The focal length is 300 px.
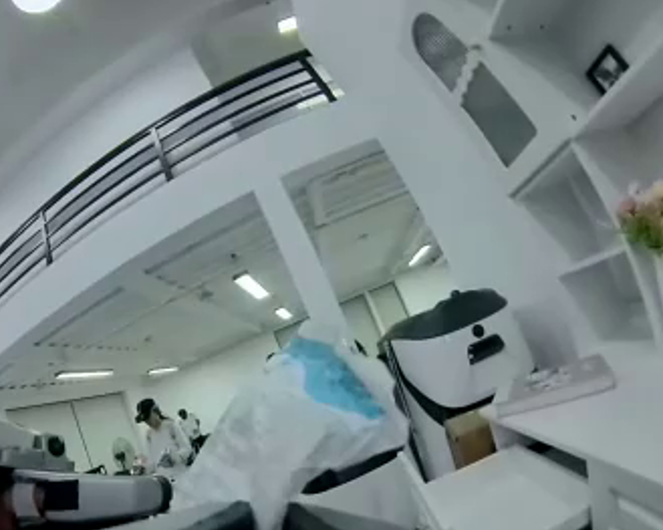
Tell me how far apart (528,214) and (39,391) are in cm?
664.4

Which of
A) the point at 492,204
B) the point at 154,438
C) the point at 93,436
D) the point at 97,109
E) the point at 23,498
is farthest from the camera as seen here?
the point at 93,436

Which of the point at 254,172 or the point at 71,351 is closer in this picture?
the point at 254,172

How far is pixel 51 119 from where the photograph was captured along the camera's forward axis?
2870 mm

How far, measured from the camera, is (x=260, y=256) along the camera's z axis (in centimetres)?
376.2

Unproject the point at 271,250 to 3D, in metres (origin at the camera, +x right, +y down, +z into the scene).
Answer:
(-0.733, -0.188, 3.758)

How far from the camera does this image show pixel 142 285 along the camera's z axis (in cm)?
275.2

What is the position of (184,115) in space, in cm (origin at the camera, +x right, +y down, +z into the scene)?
(-136.4, -155.2, 279.5)

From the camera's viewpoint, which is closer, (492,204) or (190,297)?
(492,204)

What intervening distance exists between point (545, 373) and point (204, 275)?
348.9 cm

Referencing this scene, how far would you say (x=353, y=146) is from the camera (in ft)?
7.877

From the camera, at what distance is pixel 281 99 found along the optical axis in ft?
9.328

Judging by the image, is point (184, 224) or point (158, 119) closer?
point (184, 224)

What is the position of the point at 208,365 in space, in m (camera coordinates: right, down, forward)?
(-2.532, 2.028, 5.686)

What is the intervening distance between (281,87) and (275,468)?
11.012ft

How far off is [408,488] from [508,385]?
66.8cm

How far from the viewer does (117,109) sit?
297.7 cm

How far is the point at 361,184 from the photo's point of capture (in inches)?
136.03

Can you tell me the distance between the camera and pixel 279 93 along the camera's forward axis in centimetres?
283.4

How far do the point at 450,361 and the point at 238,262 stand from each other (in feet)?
9.768

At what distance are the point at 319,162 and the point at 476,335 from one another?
68.27 inches

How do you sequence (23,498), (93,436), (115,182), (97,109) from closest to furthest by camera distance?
1. (23,498)
2. (115,182)
3. (97,109)
4. (93,436)

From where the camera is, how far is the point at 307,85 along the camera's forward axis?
9.415 feet
